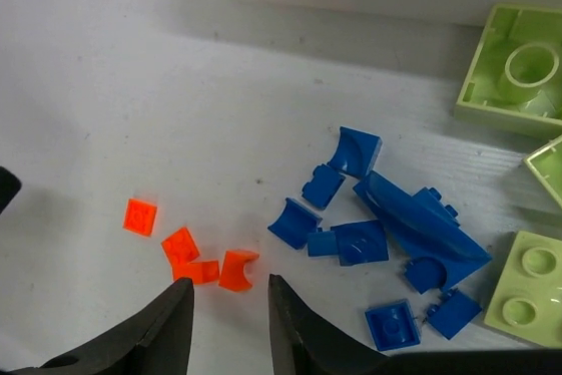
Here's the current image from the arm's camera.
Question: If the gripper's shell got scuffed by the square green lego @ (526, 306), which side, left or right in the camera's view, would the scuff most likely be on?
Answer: right

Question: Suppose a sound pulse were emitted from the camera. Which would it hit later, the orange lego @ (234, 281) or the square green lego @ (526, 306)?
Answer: the orange lego

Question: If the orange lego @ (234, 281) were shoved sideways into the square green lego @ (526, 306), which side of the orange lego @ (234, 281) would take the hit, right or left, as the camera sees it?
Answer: right

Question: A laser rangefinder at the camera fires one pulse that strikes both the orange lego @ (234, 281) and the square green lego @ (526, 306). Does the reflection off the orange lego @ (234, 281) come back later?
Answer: yes

